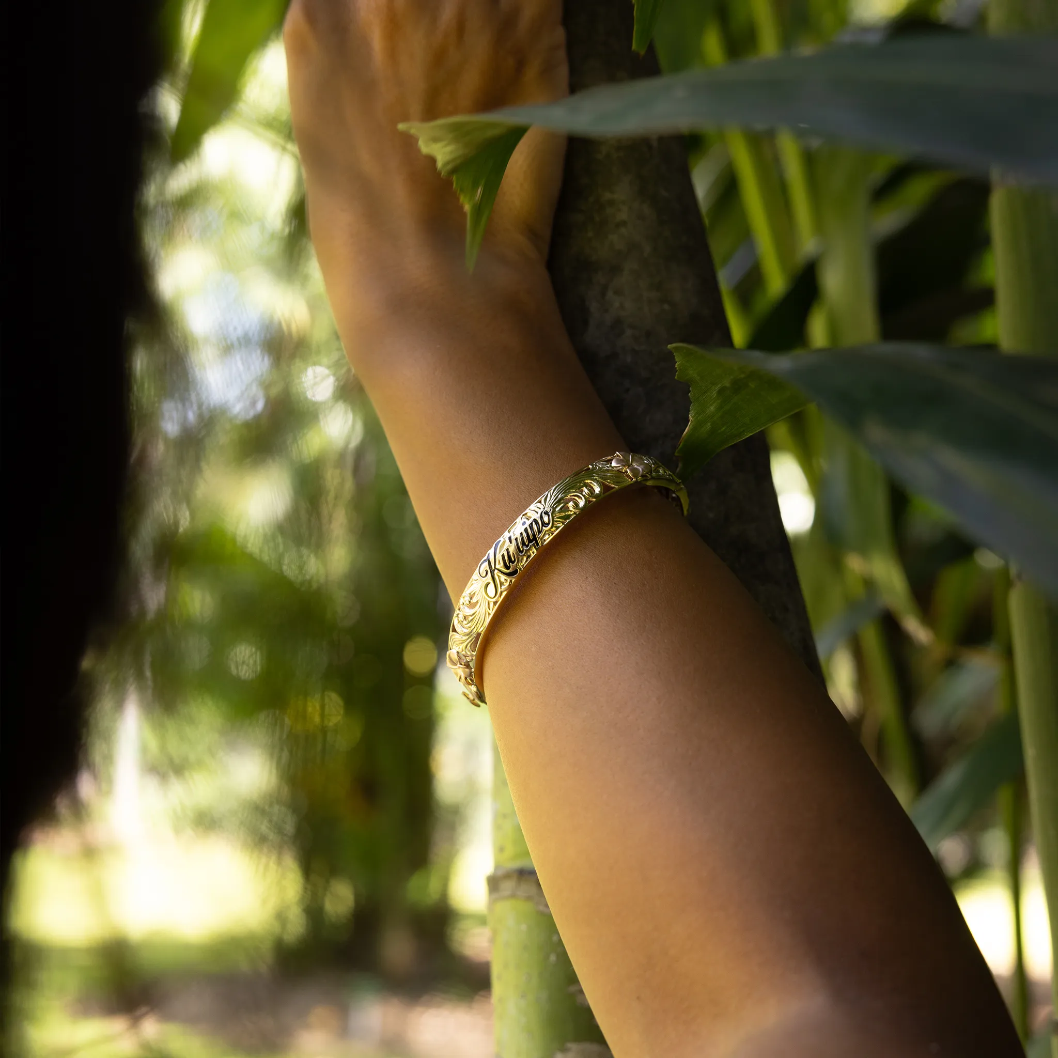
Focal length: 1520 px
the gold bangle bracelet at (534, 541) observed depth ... 0.33 m.
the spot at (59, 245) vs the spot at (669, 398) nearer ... The spot at (669, 398).
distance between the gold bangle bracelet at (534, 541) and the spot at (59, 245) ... 0.21 m.
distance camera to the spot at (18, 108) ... 0.44 m.
